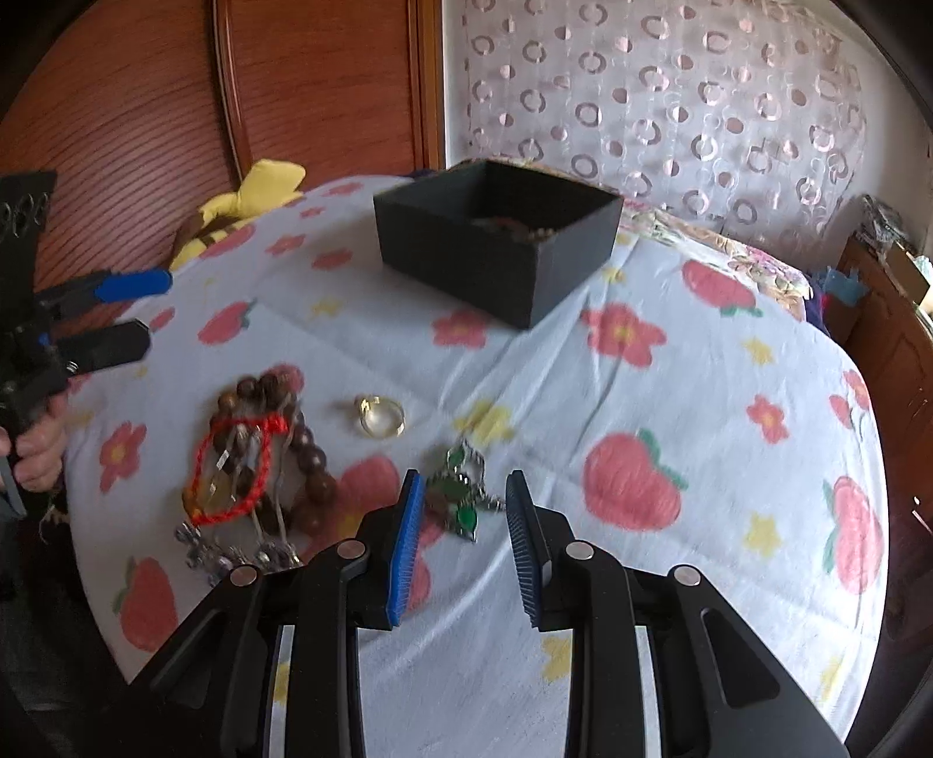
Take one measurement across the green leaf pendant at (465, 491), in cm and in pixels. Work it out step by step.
Real size ≈ 2.8 cm
Edge pixels: (439, 520), (485, 469)
Size in pixels = √((485 − 439)² + (520 − 469)²) = 69 px
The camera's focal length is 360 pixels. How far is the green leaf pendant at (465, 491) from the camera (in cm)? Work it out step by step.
Depth = focal length × real size / size in pixels = 360 × 2.8 / 69 = 14.6 cm
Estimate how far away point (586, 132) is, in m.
1.490
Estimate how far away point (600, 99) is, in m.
1.302
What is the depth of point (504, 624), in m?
0.107
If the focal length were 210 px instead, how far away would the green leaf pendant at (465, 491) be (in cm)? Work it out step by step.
Depth = focal length × real size / size in pixels = 210 × 2.8 / 69 = 8.5 cm
